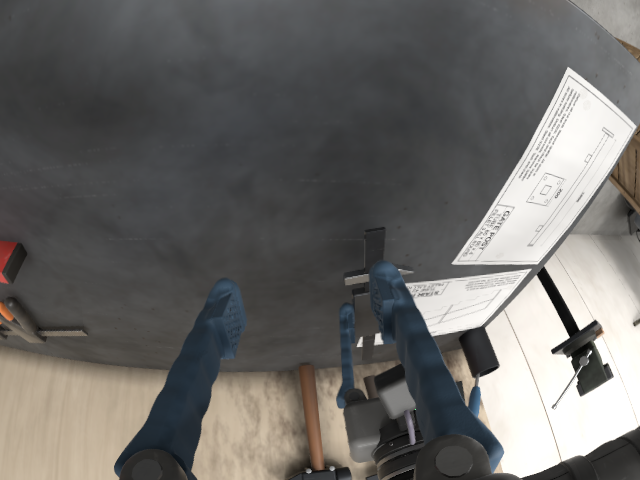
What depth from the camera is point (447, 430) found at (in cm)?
6.6

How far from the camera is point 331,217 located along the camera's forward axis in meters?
0.31

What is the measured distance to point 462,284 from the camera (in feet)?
1.49

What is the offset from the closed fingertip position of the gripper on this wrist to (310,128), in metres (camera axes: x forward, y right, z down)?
(0.063, 0.001, -0.122)

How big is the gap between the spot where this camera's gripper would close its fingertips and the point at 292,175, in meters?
0.13

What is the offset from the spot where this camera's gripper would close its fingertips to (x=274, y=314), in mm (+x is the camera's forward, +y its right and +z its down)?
(265, -58, 76)

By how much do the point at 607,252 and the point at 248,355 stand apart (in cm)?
293.5

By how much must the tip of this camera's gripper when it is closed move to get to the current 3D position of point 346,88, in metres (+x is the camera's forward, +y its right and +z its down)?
(0.041, 0.028, -0.148)

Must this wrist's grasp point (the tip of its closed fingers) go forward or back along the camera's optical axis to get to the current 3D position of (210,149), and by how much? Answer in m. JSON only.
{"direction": "forward", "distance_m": 0.063}

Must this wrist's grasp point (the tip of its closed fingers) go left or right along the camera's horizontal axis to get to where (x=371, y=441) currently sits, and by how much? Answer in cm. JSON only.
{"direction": "right", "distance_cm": 4.7}

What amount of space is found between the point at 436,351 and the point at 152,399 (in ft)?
2.13

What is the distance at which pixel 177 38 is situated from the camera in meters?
0.17

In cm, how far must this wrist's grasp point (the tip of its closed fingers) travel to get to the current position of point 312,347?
40.6

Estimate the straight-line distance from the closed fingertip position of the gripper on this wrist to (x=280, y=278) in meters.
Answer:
0.21

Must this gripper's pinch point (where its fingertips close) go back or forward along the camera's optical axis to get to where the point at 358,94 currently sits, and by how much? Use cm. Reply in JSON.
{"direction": "forward", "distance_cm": 4.6}

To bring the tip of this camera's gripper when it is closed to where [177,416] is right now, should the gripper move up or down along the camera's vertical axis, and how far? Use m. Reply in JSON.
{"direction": "down", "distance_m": 0.024}

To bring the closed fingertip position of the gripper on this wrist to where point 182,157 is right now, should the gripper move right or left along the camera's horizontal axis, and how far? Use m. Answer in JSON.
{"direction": "left", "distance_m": 0.108}

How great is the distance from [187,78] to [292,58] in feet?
0.26

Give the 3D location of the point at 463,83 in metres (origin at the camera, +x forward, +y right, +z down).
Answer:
(0.216, 0.121, -0.131)

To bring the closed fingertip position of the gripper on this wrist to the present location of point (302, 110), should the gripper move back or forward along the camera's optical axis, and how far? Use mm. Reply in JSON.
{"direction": "forward", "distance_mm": 51}
